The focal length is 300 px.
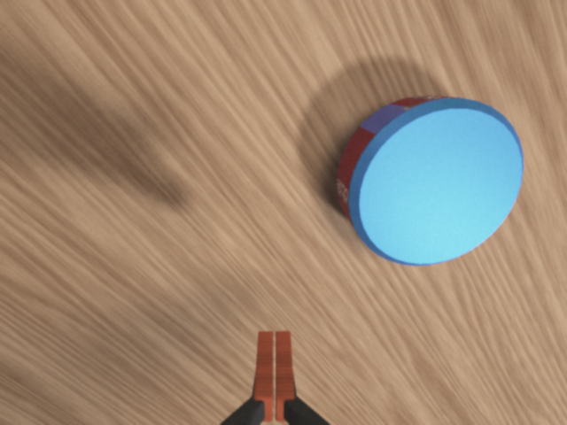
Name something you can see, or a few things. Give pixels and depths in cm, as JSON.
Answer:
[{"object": "can", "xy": [430, 178], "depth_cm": 14.0}]

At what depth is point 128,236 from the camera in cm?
18.1

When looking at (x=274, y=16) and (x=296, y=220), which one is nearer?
(x=274, y=16)

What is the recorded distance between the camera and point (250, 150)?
0.541ft

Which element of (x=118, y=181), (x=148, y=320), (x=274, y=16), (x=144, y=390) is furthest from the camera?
(x=144, y=390)

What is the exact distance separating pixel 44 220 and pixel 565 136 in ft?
0.986

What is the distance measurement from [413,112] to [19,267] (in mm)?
236

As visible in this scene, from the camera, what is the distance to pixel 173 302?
202 millimetres

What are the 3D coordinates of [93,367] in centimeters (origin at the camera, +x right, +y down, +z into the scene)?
(-13.8, 11.2, 22.0)

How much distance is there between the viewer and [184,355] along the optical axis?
0.221 meters

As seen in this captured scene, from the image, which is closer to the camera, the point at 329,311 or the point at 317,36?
the point at 317,36

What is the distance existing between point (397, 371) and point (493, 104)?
201 millimetres

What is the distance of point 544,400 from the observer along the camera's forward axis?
0.266 meters

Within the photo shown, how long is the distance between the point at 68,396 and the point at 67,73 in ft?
0.757

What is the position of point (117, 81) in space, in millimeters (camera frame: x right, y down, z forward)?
(-81, -64, 148)

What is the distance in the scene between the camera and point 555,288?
0.216 m

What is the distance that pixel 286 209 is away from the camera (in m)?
0.180

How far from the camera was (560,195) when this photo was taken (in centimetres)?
18.7
